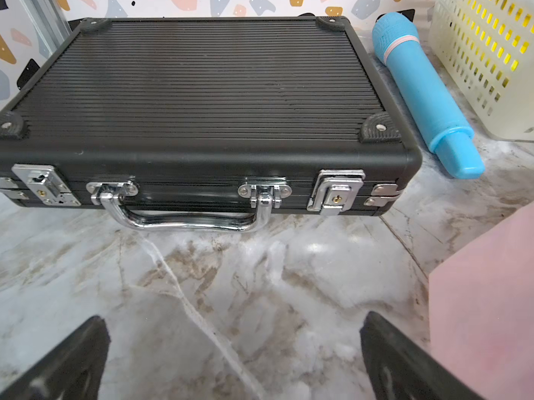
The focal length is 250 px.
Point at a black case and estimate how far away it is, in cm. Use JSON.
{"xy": [191, 107], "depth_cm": 18.0}
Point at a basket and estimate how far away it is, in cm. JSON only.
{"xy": [517, 49], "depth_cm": 20.4}
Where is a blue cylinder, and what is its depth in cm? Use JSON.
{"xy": [446, 131], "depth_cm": 21.2}
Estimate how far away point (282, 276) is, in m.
0.170
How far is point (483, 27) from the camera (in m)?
0.238
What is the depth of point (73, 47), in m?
0.238
